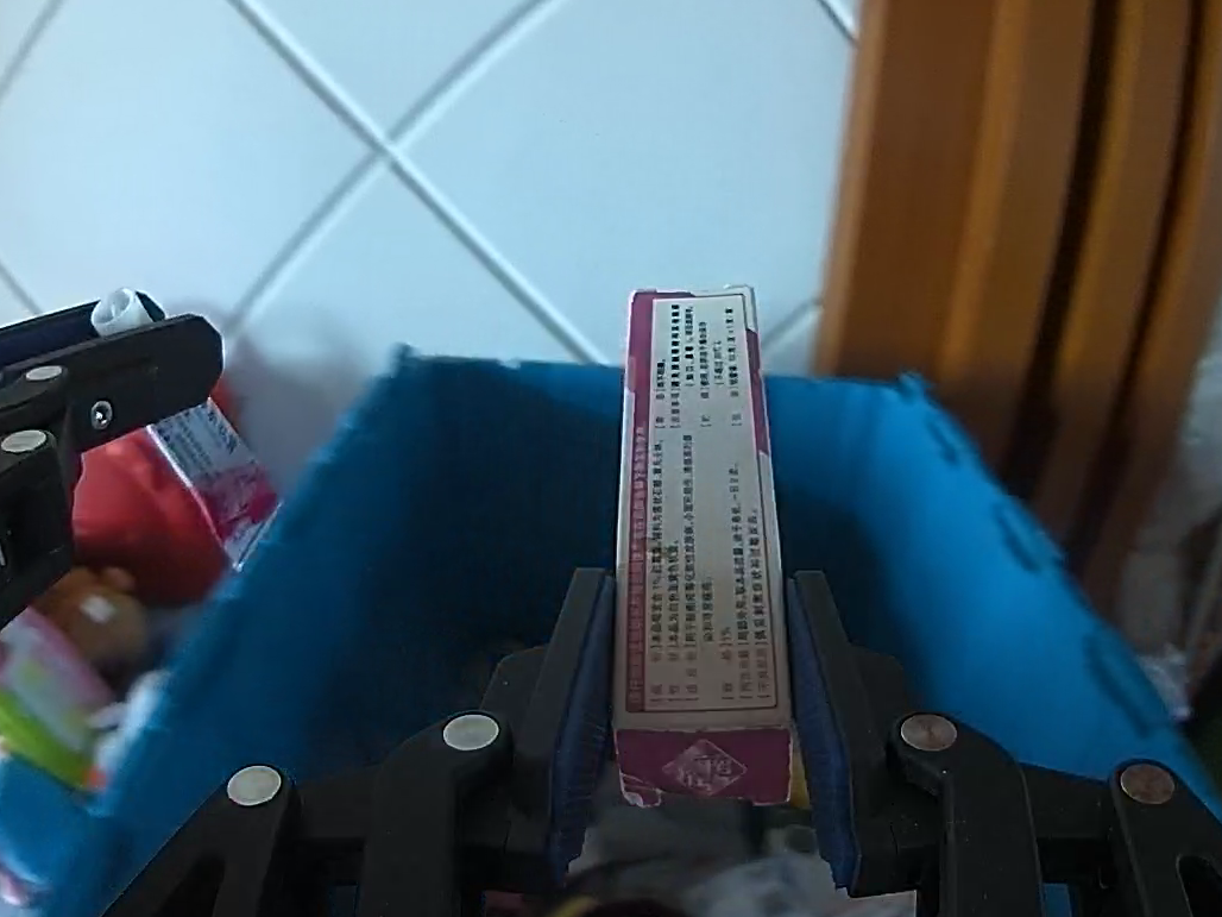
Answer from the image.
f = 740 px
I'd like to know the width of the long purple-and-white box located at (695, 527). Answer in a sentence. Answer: To fit around the long purple-and-white box located at (695, 527), the fingers should spread 2.7cm.
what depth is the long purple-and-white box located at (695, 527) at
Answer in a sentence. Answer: The distance between the lens and the long purple-and-white box located at (695, 527) is 12.0cm.
